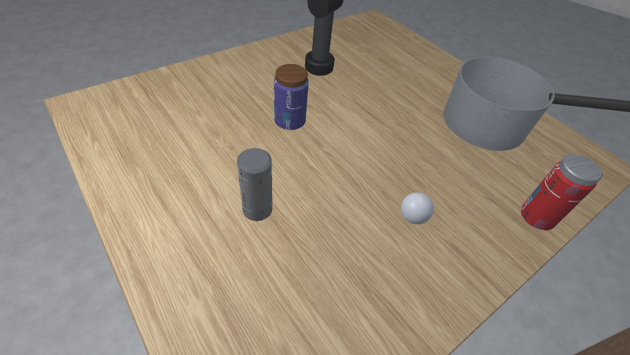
What depth does the camera see the spot at pixel (354,234) at? [centimetres] Tell me briefly.

64.6 centimetres, roughly.

Kindly provide the distance between the jar at (290,96) and the ball at (417,208). [centimetres] Answer in a sentence.

That's roughly 32.8 centimetres.

Say the depth of the spot at pixel (530,129). [centimetres] Tell me briefly.

Close to 79.4 centimetres.

In terms of distance from the camera, does the jar at (290,96) exceed the pot at (509,91)? (Y/N)

N

Guess how far the can at (255,183) is from the lens. [centimetres] Tell me briefly.

Roughly 56.7 centimetres from the viewpoint.

Please compare the spot at pixel (245,29) and the ball at (417,208) and say which is nearer to the camera. Answer in a sentence.

The ball at (417,208) is the nearer one.

Let me know the depth of the spot at pixel (244,299). [centimetres] Answer in a sentence.

Its depth is about 55.4 centimetres.

From where this photo was taken, how far away is the spot at pixel (283,101)? [centimetres] Tell me briefly.

75.0 centimetres from the camera.

